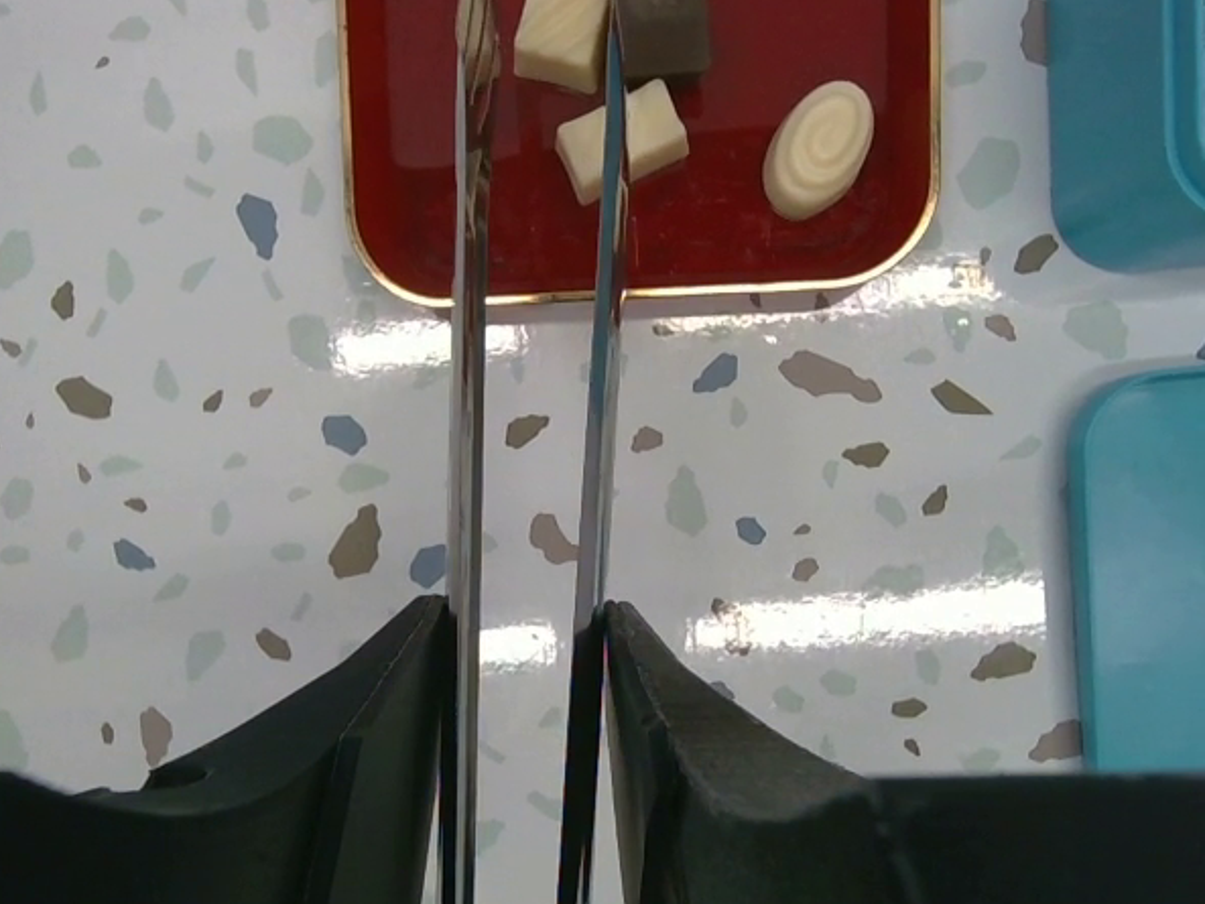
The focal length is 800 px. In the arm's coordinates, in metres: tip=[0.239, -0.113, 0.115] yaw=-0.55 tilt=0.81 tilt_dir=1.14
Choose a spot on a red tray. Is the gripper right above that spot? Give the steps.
Red tray: pixel (706, 230)
Spot straight below the gripper: (580, 551)
Offset right in the image ≈ 0.039 m
Offset up in the image ≈ 0.099 m
Image right, in the arm's axes = (cos(yaw), sin(yaw)) = (cos(-0.55), sin(-0.55)) = (0.853, -0.523)
Image up, in the arm's axes = (-sin(yaw), cos(yaw)) = (0.523, 0.853)
Move = offset right · image right + offset up · image up = 0.039 · (0.853, -0.523) + 0.099 · (0.523, 0.853) = (0.085, 0.064) m
Goal = tip + move = (0.239, -0.113) + (0.085, 0.064) = (0.324, -0.049) m
Length of the move = √(0.085² + 0.064²) = 0.106 m
Lined up (within 0.02 m)? 0.106 ≥ 0.02, so no
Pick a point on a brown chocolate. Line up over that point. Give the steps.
Brown chocolate: pixel (665, 23)
Spot straight below the gripper: (580, 551)
Offset right in the image ≈ 0.026 m
Offset up in the image ≈ 0.151 m
Image right, in the arm's axes = (cos(yaw), sin(yaw)) = (cos(-0.55), sin(-0.55)) = (0.853, -0.523)
Image up, in the arm's axes = (-sin(yaw), cos(yaw)) = (0.523, 0.853)
Move = offset right · image right + offset up · image up = 0.026 · (0.853, -0.523) + 0.151 · (0.523, 0.853) = (0.101, 0.115) m
Goal = tip + move = (0.239, -0.113) + (0.101, 0.115) = (0.340, 0.002) m
Length of the move = √(0.101² + 0.115²) = 0.153 m
Lined up before the move (within 0.02 m)? 0.153 ≥ 0.02, so no
